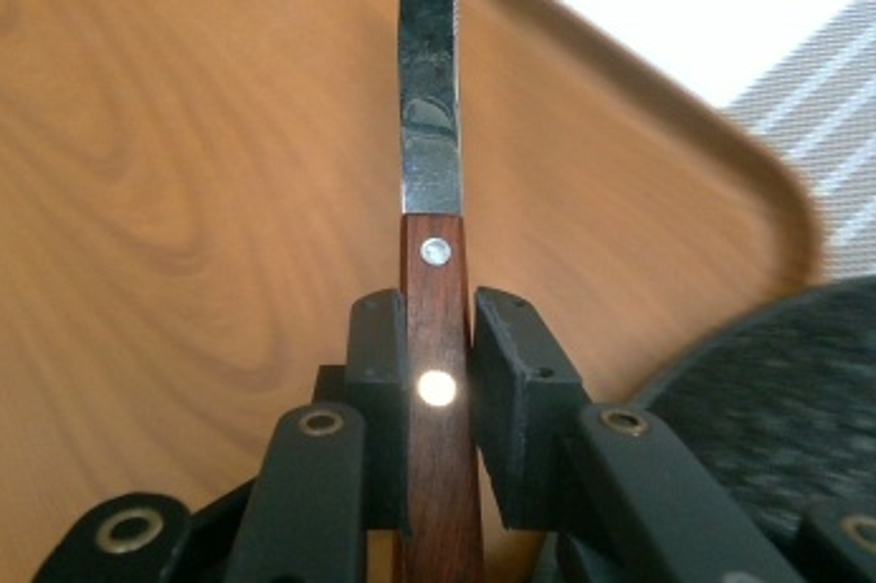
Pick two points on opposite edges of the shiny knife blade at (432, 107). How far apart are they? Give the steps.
True span ~ 1.1 cm
Opposite edges: (402, 108), (458, 107)
Span in pixels = sqrt((458 - 402)**2 + (108 - 107)**2) = 56 px
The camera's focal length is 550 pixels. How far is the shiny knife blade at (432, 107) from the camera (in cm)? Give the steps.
Depth = focal length * true span / span in pixels = 550 * 1.1 / 56 = 10.8 cm
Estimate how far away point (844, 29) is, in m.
0.177
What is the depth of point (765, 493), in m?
0.117
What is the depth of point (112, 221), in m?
0.178
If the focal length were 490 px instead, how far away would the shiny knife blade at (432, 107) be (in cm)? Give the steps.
Depth = focal length * true span / span in pixels = 490 * 1.1 / 56 = 9.6 cm
